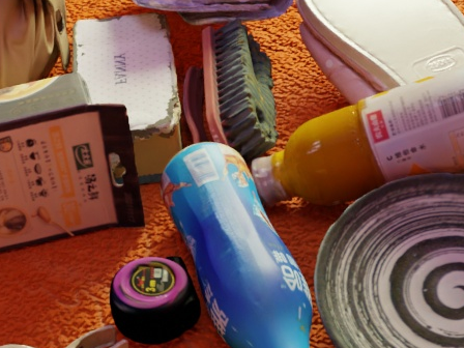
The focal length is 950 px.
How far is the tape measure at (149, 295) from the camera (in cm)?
62.7
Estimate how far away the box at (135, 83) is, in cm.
77.8
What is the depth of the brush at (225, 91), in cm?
75.0
